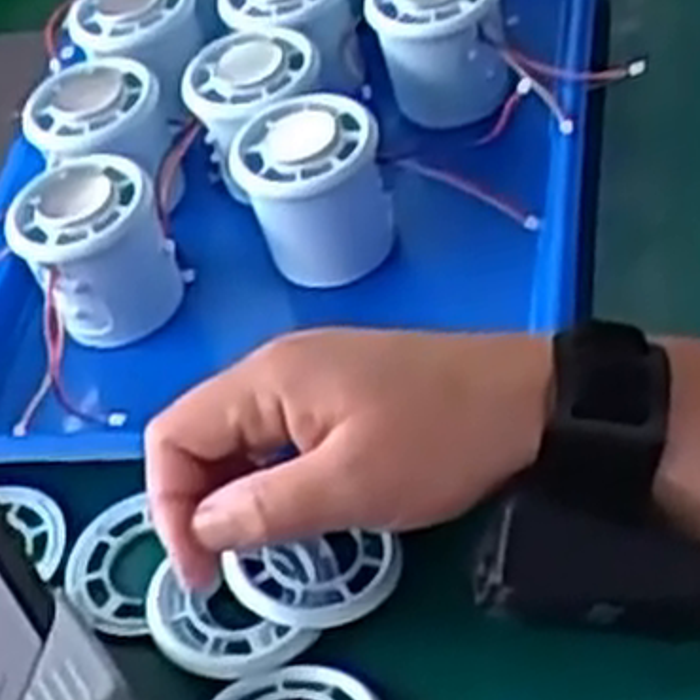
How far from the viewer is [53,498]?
55.8 centimetres

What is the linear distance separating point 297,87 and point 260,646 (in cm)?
24.3

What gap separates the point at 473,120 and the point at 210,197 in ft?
0.403

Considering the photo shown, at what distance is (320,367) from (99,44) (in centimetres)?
28.7

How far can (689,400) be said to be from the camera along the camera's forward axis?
45.1cm

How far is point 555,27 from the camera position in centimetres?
70.8

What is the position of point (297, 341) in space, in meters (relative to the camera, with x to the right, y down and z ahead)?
(-0.016, -0.003, 0.454)

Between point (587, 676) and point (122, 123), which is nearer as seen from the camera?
point (587, 676)

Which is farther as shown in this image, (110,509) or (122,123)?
(122,123)

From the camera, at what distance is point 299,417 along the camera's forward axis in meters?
0.449

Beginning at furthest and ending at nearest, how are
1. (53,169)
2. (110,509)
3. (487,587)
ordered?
(53,169)
(110,509)
(487,587)

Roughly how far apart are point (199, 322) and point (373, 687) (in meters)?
0.219

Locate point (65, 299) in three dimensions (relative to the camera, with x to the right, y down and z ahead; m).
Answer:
(-0.111, -0.020, 0.594)

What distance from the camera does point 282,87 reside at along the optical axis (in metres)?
0.619

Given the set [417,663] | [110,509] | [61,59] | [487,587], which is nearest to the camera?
[487,587]

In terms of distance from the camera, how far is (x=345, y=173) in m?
0.576

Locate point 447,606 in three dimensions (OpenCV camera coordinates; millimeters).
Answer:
(31, 82, 492)

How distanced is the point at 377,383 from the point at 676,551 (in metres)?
0.103

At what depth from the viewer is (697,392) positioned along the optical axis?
0.454 metres

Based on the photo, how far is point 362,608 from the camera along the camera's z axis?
49.1cm

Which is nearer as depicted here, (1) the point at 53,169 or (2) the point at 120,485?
(2) the point at 120,485

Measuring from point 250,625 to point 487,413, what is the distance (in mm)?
111

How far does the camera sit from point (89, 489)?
55.5 cm
